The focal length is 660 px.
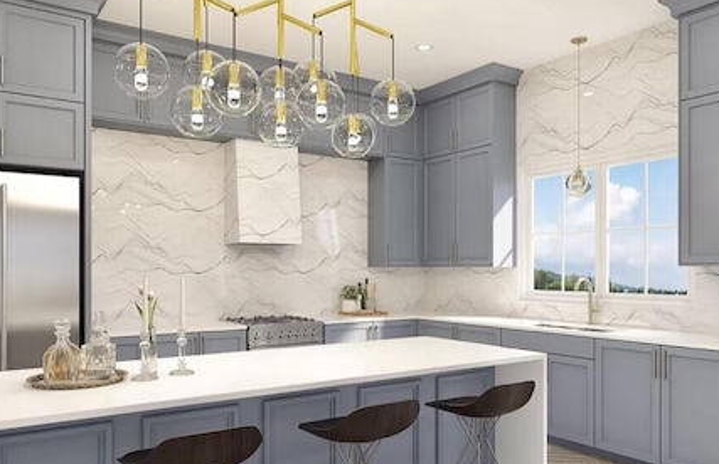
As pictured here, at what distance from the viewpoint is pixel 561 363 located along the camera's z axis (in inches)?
183

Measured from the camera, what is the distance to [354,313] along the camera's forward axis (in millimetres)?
6058

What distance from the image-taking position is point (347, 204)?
6370 millimetres

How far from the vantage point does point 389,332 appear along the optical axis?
5812 millimetres

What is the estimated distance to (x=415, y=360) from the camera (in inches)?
120

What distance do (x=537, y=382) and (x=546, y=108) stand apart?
115 inches

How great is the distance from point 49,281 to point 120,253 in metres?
1.12

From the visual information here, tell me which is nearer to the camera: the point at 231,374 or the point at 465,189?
the point at 231,374

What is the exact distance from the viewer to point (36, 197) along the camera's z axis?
398 cm

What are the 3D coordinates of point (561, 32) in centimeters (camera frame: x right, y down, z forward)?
(148, -145, 486)

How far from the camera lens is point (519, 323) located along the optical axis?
5.17 m

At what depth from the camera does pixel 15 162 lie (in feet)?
13.0

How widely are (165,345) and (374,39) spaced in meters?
2.70

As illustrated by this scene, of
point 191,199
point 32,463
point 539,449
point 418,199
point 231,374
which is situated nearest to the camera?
point 32,463

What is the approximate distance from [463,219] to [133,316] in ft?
9.66

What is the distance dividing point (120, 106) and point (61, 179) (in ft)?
3.06

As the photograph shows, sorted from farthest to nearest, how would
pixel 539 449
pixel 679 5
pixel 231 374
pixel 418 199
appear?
1. pixel 418 199
2. pixel 679 5
3. pixel 539 449
4. pixel 231 374

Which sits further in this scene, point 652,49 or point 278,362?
point 652,49

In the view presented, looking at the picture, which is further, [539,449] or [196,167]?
[196,167]

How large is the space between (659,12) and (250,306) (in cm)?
385

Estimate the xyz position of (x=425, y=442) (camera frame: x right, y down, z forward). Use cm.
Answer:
(34, 108, 330)

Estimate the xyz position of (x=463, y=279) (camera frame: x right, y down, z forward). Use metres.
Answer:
(1.01, 0.47, 6.34)

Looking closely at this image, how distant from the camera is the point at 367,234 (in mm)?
6492
